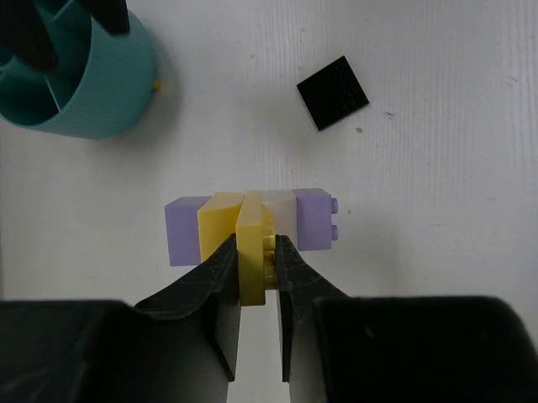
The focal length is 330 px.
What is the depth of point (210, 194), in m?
0.33
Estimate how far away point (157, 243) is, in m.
0.36
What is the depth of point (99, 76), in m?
0.28
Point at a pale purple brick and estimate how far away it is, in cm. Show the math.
Pixel: (316, 206)
Edge pixels: (296, 220), (331, 218)
Span in the image = sqrt((331 - 296)^2 + (220 - 218)^2) = 35 px
Physical span ≈ 1.9 cm
Depth = focal length * physical span / span in the image = 330 * 1.9 / 35 = 17.9 cm
